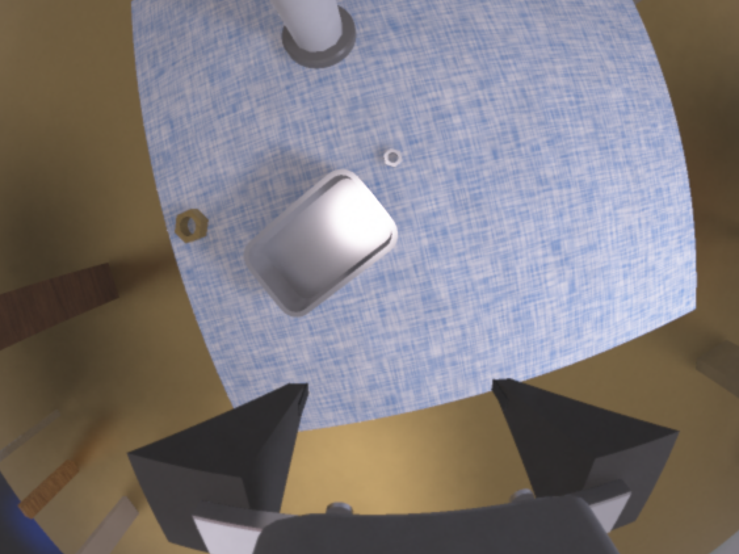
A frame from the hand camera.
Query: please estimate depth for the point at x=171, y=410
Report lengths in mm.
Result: 1330 millimeters.
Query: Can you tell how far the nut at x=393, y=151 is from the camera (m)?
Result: 0.376 meters.
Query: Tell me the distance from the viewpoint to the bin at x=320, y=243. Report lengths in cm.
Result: 40.9 centimeters.
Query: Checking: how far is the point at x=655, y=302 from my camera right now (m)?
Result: 0.409 meters.
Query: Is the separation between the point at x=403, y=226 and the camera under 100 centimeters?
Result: Yes.
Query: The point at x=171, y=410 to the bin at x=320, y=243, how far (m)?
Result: 1.407 meters.
